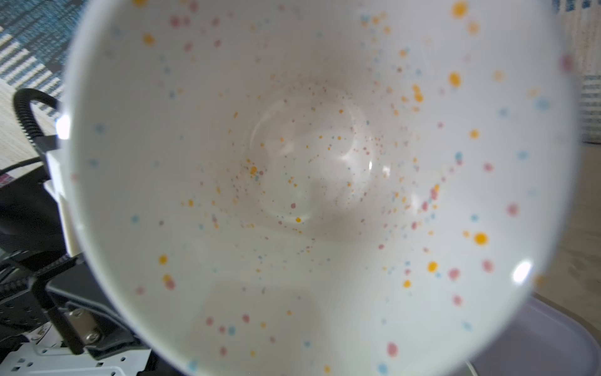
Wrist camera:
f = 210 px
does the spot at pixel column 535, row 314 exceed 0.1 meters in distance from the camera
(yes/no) yes
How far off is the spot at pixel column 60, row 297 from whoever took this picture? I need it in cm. Approximately 13.7 centimeters.
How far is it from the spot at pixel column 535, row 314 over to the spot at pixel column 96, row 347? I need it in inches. About 17.3 inches, straight-line.
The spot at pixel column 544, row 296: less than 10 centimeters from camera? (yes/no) no
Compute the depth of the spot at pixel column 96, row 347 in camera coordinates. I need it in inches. Depth: 5.8 inches.
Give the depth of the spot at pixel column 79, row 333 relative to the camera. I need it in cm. 14.5 centimeters from the camera.
